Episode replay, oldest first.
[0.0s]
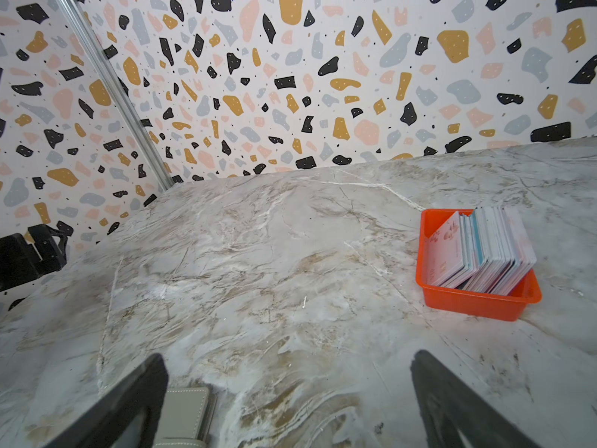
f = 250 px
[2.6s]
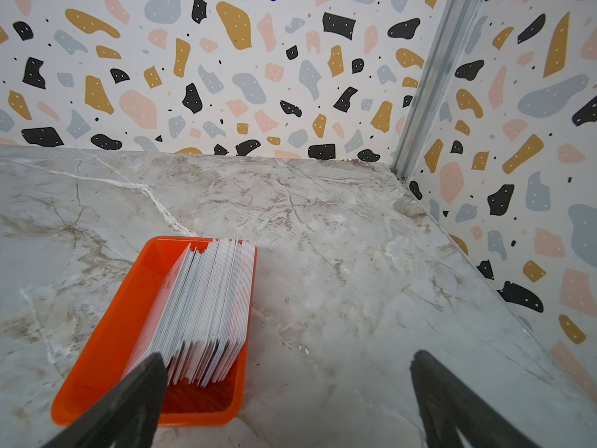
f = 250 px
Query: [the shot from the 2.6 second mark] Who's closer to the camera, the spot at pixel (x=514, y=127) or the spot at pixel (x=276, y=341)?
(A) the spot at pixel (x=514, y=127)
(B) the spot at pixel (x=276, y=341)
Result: B
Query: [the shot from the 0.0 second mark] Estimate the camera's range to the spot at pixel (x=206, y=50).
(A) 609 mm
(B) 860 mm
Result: A
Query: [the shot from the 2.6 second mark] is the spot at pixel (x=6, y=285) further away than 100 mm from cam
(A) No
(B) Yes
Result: B
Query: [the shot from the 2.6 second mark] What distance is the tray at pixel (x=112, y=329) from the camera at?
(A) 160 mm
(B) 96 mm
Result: A
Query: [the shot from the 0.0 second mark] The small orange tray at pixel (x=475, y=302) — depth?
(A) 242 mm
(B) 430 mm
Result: A
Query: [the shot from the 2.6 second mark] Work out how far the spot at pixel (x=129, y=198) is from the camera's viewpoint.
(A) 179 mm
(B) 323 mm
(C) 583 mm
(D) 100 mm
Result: B
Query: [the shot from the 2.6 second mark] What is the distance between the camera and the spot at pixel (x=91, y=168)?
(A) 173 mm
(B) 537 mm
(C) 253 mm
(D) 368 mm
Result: D
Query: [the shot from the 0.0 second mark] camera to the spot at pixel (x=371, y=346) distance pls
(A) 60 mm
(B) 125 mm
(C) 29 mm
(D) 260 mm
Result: D
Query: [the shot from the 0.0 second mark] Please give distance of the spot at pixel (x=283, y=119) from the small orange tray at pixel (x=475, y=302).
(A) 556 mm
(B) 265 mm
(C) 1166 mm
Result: A
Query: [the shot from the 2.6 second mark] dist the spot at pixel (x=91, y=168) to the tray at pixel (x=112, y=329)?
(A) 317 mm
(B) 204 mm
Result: A
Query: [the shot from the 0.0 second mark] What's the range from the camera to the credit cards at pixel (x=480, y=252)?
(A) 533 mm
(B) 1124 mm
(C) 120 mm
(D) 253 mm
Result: D
